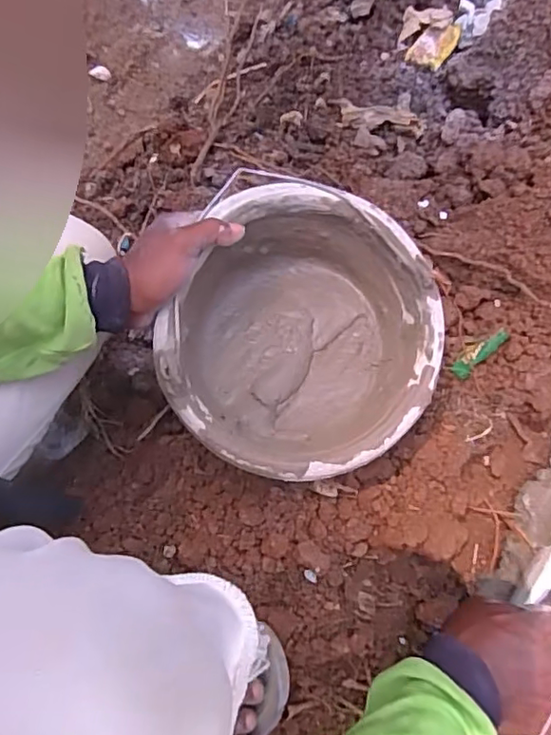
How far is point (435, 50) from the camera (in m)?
0.90
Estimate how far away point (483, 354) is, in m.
0.65
